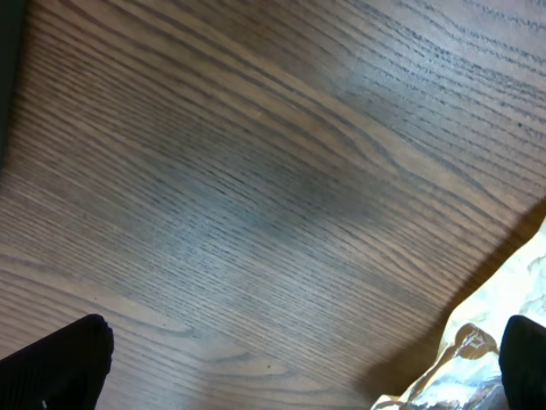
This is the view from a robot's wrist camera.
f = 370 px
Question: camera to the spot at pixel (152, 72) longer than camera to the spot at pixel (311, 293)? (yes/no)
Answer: no

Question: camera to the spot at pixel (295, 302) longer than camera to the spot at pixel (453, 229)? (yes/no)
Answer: yes

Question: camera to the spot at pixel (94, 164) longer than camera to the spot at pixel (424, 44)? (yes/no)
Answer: yes

